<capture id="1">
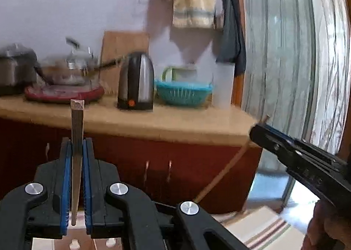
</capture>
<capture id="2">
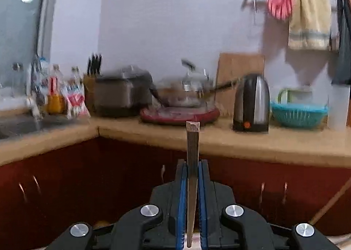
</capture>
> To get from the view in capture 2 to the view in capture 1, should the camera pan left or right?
right
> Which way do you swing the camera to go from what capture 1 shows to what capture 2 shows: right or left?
left
